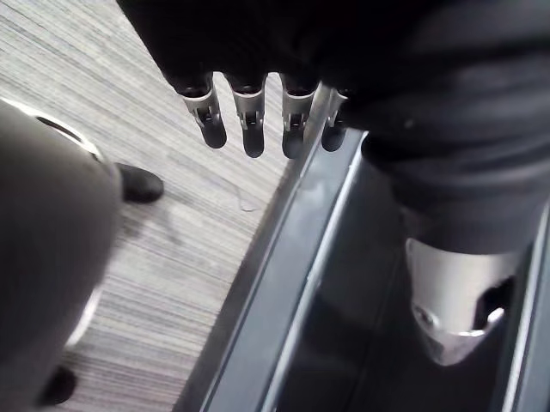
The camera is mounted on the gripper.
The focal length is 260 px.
> How far is point 235,151 from me, looking through this camera?
66.0 centimeters.
> Let me know whether point 87,394 is farther from the camera than 99 centimeters.
No.
> Give me the difference in range between point 112,85 and point 406,215, the first being farther.
46.1 centimeters.
> the depth at point 229,313?
55.4 centimeters.
> From the viewpoint of this shot, is point 147,165 under 26 centimeters away?
No.
